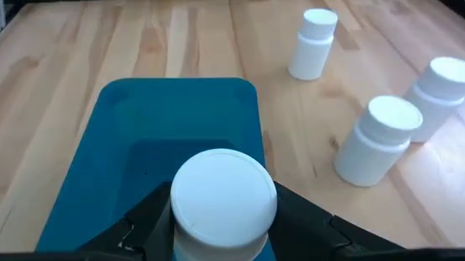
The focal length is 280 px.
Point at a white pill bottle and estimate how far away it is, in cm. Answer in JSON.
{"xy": [223, 210], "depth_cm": 8.6}
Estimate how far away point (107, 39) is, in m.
0.409
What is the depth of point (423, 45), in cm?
37.0
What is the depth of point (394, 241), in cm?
20.3
